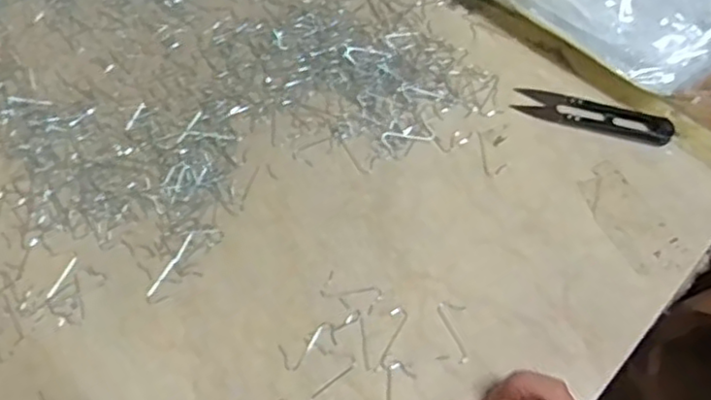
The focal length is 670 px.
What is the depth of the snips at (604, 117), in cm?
46.0
